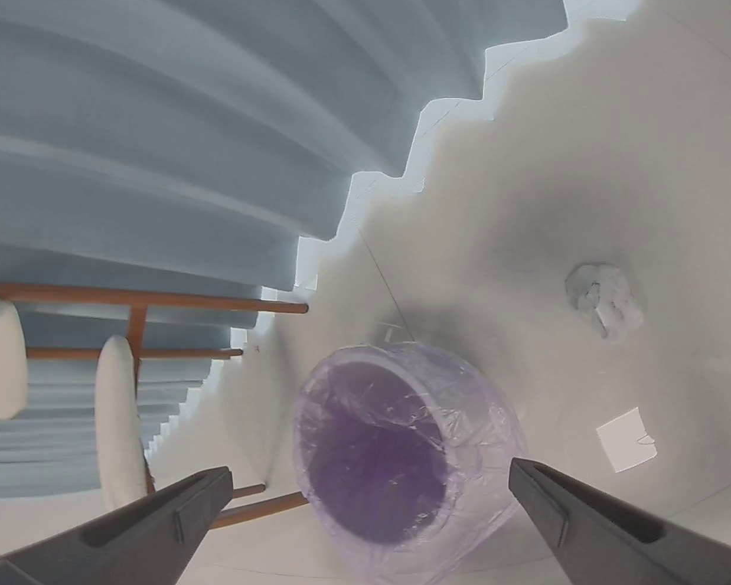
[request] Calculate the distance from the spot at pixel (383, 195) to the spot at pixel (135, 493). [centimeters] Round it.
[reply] 69
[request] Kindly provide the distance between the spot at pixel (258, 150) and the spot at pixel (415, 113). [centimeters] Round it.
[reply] 31
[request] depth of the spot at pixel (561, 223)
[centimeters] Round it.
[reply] 42
